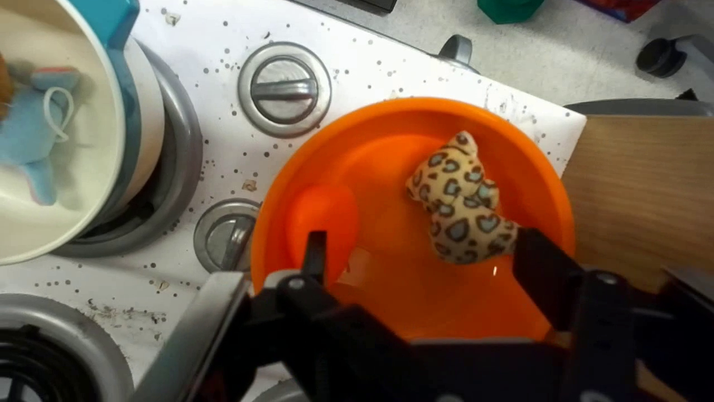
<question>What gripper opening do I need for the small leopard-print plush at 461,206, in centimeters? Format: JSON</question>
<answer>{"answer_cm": 3.8}</answer>
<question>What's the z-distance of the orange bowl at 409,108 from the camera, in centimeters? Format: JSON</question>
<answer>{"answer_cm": 19.4}</answer>
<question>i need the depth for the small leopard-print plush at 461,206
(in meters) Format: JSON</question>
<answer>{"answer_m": 0.205}</answer>
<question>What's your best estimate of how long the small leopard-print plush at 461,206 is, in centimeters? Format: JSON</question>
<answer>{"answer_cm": 6.1}</answer>
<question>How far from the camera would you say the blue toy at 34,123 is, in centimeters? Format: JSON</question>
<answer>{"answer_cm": 19.6}</answer>
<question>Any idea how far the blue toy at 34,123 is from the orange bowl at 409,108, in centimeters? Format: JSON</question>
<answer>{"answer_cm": 18.0}</answer>
